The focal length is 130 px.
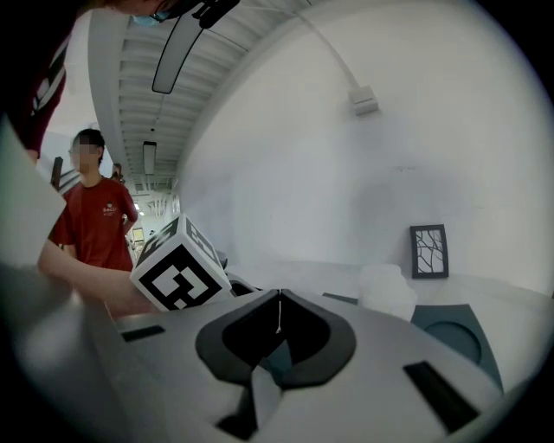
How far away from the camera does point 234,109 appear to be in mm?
804

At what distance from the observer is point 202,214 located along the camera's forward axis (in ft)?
4.520

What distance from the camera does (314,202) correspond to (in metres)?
0.510

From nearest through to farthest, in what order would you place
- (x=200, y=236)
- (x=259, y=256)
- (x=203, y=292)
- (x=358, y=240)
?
(x=203, y=292)
(x=200, y=236)
(x=358, y=240)
(x=259, y=256)

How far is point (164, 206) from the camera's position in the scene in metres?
3.435

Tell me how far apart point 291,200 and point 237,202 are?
44.1 centimetres

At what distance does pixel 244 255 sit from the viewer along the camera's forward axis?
0.884m

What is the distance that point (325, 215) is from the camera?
0.488m

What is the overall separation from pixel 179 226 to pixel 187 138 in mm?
2701

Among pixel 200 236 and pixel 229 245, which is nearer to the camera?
pixel 200 236

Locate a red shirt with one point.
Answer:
[96, 227]

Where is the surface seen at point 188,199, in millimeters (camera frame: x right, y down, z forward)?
(-1404, -387, 1768)

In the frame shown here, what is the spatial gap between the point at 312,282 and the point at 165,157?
11.545 feet

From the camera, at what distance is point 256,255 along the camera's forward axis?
793 millimetres

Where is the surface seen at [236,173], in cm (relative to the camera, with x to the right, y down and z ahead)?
(-29.0, -34.8, 83.6)

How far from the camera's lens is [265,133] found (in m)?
0.631

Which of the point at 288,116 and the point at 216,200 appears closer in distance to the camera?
the point at 288,116

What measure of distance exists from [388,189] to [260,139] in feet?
2.160
